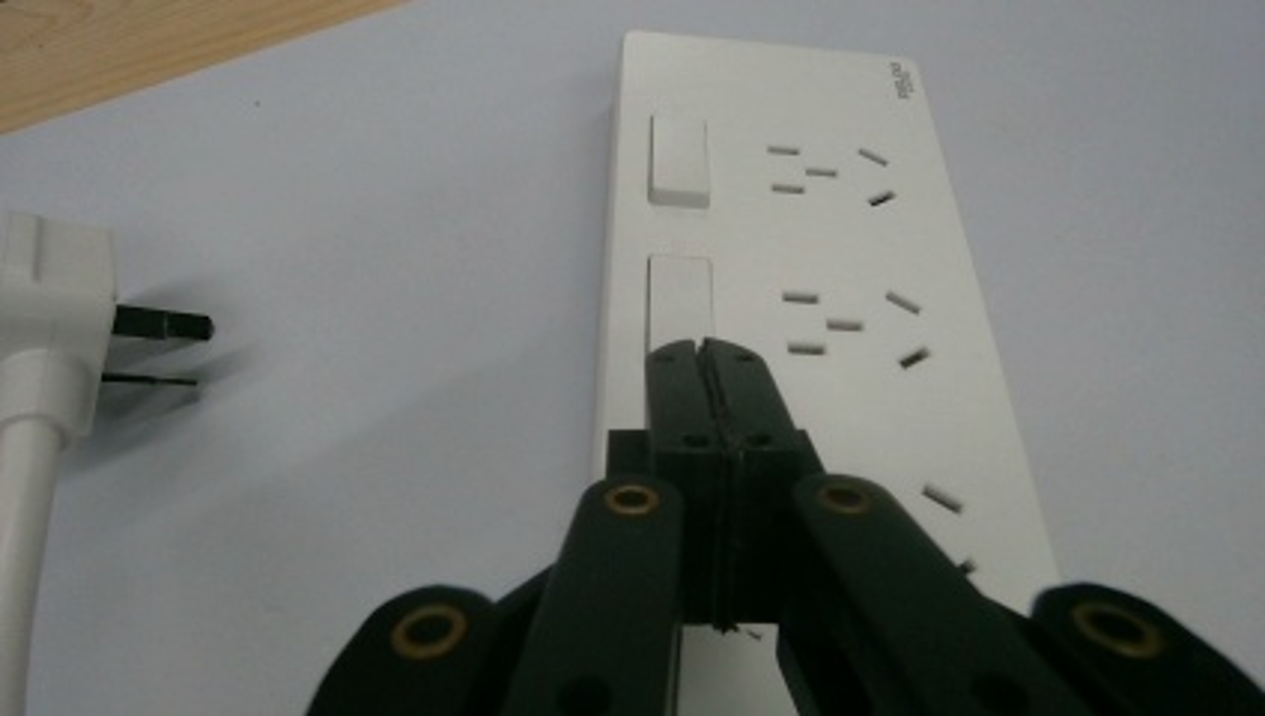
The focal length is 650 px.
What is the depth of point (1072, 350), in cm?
17.1
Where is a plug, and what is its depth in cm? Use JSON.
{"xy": [64, 317], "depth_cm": 11.3}
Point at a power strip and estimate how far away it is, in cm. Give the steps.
Location: (789, 252)
Endpoints: (607, 309), (989, 330)
Size in the image = √((989 - 607)² + (330 - 309)²) = 383 px
True size ≈ 8.4 cm
Depth = focal length · true size / size in the image = 650 · 8.4 / 383 = 14.3 cm
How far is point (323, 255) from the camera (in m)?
0.165
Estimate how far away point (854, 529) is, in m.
0.068
